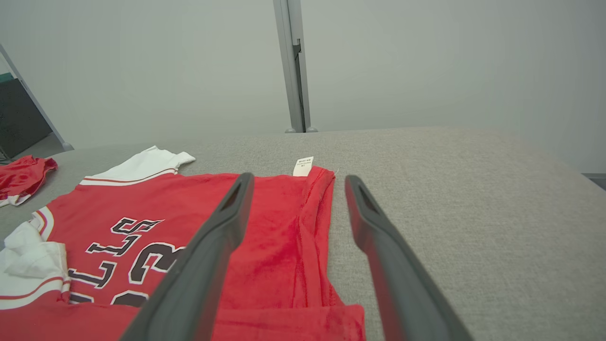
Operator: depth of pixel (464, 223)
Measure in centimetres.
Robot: about 22.9 centimetres
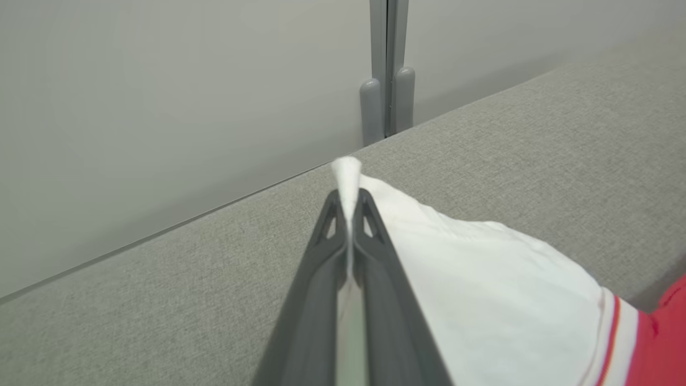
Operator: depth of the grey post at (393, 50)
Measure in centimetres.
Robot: about 49.8 centimetres
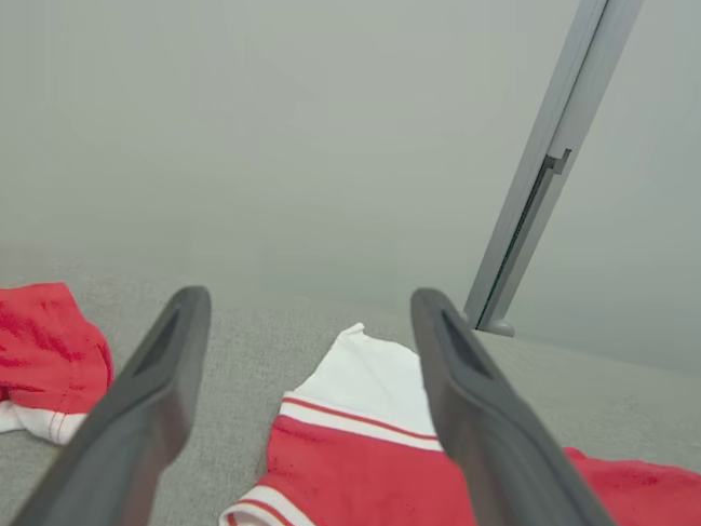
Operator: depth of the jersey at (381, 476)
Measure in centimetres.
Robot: about 27.7 centimetres
